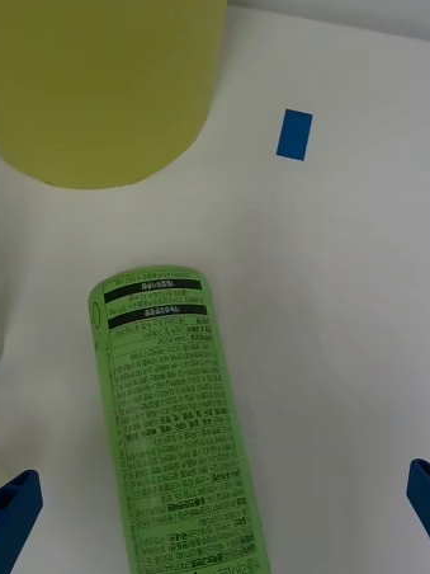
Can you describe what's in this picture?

A green cylindrical container covered in small printed text lies on a white surface, with a large yellow-green rounded object, a small blue rectangle and dark blue gripper tips at the edges.

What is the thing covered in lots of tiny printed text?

It is a green cylindrical container, like a tube or bottle.

camera to the green bottle at pixel (178, 447) distance pls

20.6 centimetres

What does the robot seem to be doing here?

It seems to be positioning its open gripper over a white surface, perhaps to pick something up.

What's the camera depth reading for point (376, 492)?

26.3 centimetres

What's the depth of the point at pixel (75, 47) in this frame?

21.3 centimetres

